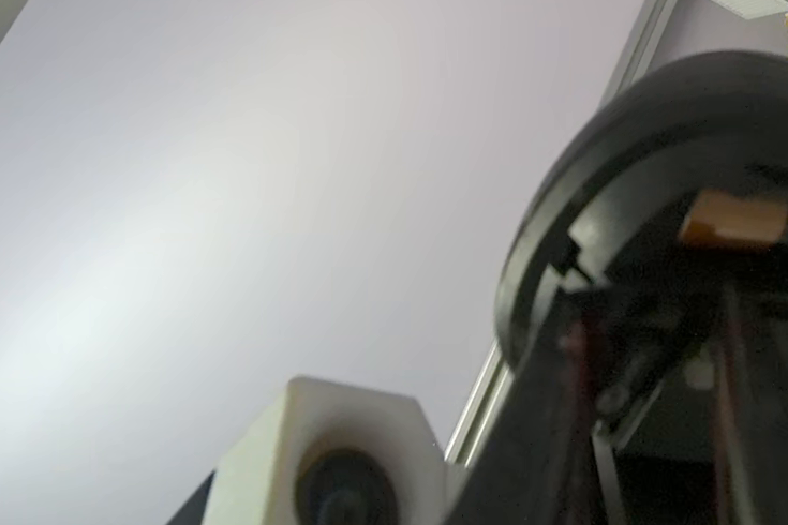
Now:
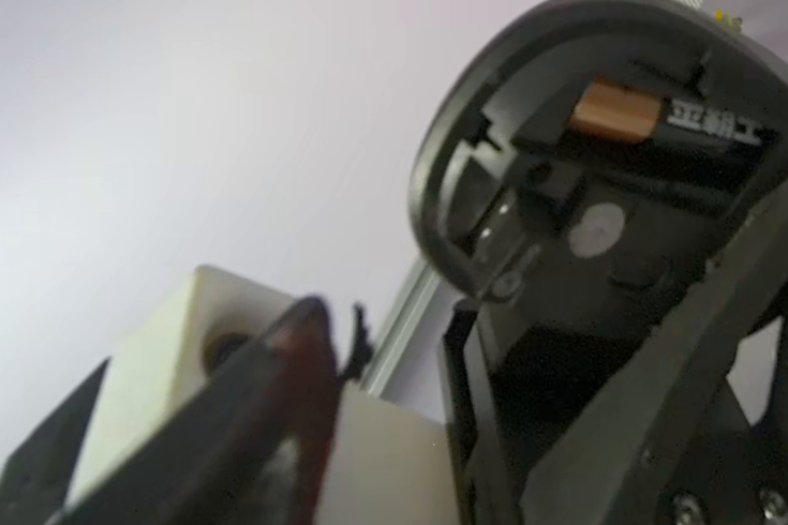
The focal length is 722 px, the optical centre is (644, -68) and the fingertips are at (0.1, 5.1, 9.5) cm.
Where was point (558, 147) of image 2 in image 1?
[664, 267]
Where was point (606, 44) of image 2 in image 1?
[715, 150]
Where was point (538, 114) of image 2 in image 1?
[636, 239]
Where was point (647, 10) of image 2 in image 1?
[764, 101]
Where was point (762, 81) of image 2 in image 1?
out of view
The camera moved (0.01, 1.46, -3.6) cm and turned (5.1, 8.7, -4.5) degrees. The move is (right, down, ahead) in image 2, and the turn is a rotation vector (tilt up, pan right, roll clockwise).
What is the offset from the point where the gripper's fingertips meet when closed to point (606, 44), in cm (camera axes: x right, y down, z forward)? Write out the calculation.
Same point in image 1: (715, 150)
Lens distortion: small
Corrected for the turn = (715, 150) rotated by (-5.1, -8.7, 4.5) degrees = (585, 223)
Parallax in y = 223 − 44 = 179 px
Pixels from centre = 223 − (-68) = 291 px
Depth = (focal length × move down − pixels from centre × move ahead) / parallax = (722 × 1.46 − 291 × (-3.6)) / 179 = (1054.12 − (-1047.6)) / 179 = 2101.72 / 179 = 11.7 cm
Right of the camera = (x − centre x) × depth / focal length = (606 − 644) × 11.7 / 722 = -0.6 cm
Down from the camera = (y − centre y) × depth / focal length = (44 − (-68)) × 11.7 / 722 = 1.8 cm
From the fingertips = (right, down, depth) − fingertips = (-0.6, 1.8, 11.7) − (0.1, 5.1, 9.5) = (-0.7, -3.3, 2.2) cm
Between the fingers? no
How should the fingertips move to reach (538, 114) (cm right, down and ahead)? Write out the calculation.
Same point in image 1: (636, 239)
Lens distortion: small
Corrected for the turn = (636, 239) rotated by (-5.1, -8.7, 4.5) degrees = (494, 318)
Parallax in y = 318 − 114 = 204 px
Pixels from centre = 318 − (-68) = 386 px
Depth = (focal length × move down − pixels from centre × move ahead) / parallax = (722 × 1.46 − 386 × (-3.6)) / 204 = (1054.12 − (-1389.6)) / 204 = 2443.72 / 204 = 12.0 cm
Right of the camera ≈ -1.8 cm
Down from the camera ≈ 2.8 cm
From the fingertips = (right, down, depth) − fingertips = (-1.8, 2.8, 12.0) − (0.1, 5.1, 9.5) = (-1.9, -2.3, 2.5) cm
Between the fingers? no
